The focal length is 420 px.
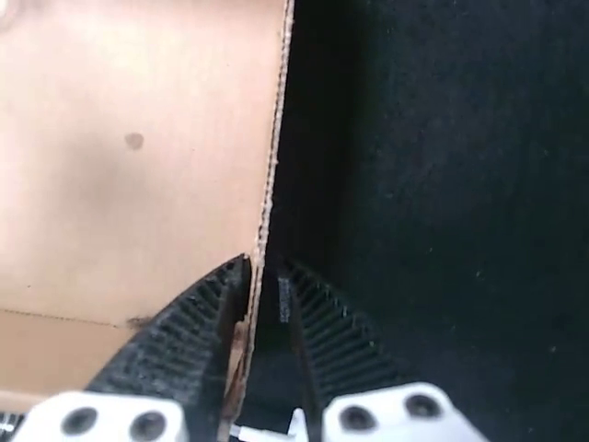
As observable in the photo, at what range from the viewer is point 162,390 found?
8.4cm

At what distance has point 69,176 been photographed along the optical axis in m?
0.16

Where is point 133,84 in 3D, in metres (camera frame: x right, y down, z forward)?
(-0.058, -0.050, 0.157)

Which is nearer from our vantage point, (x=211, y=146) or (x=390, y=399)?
(x=390, y=399)

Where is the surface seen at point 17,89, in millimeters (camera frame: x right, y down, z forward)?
(-103, -48, 158)

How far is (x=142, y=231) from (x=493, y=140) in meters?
0.13

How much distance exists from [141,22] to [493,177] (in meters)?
0.14

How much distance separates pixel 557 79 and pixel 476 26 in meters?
0.03

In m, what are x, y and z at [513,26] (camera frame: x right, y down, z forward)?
(0.079, -0.067, 0.148)

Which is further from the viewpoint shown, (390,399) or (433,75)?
(433,75)

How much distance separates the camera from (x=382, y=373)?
0.09 meters

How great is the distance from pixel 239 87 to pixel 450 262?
0.329ft

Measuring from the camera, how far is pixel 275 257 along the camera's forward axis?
6.05 inches

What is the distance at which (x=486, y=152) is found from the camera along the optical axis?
149mm

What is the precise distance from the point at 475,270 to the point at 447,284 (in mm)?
11

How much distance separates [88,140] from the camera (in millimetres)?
159

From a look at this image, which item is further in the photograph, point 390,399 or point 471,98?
point 471,98

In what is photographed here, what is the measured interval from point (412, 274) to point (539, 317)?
0.05m

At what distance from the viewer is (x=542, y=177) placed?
149 mm

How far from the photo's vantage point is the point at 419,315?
0.15 meters

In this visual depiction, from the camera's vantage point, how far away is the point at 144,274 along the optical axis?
15.4 cm
